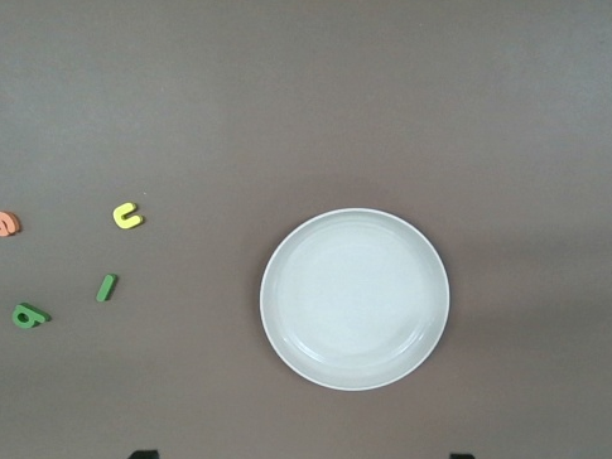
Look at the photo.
The estimated width of the beige plate is 19.9 cm.
